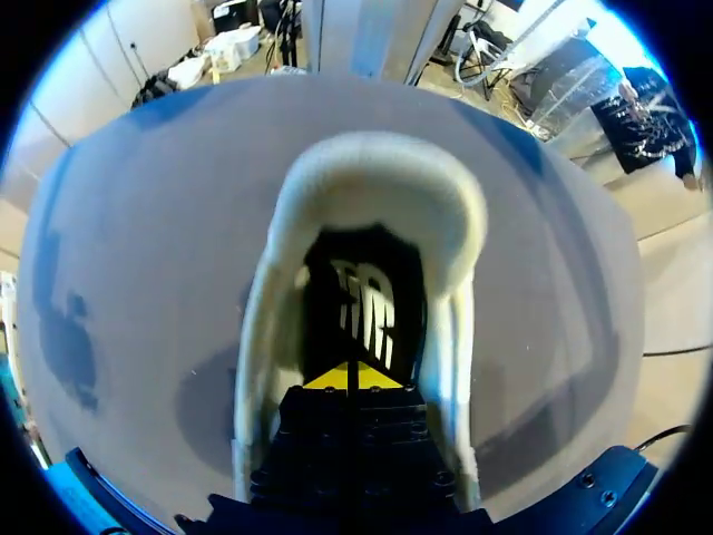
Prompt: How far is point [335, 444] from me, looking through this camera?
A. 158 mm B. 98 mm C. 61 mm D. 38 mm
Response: C

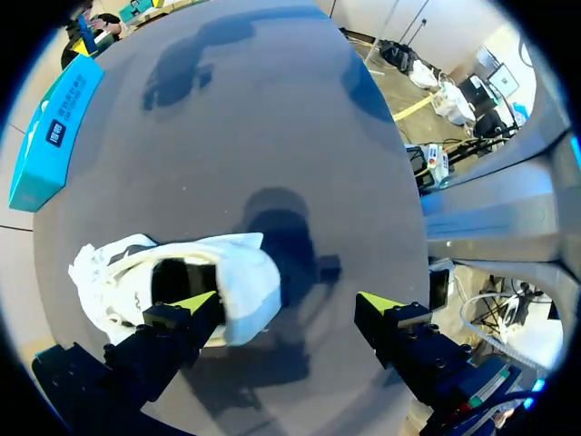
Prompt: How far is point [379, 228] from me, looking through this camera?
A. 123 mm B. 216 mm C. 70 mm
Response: B

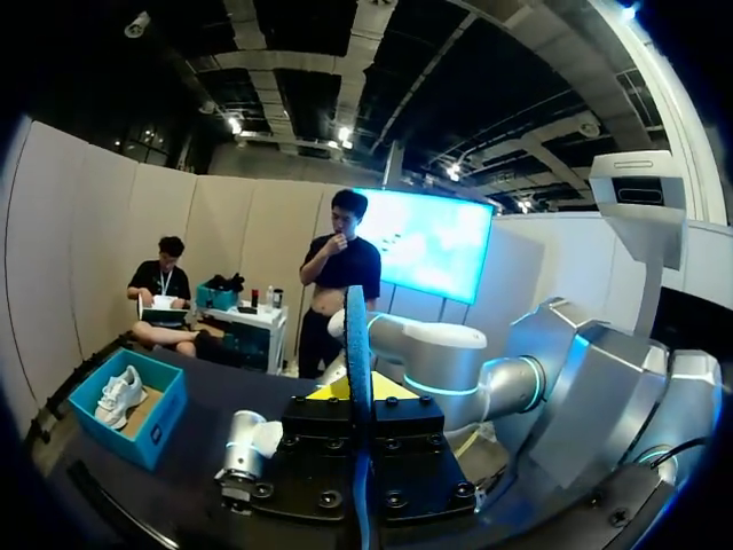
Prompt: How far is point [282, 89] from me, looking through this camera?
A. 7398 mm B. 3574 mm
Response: B

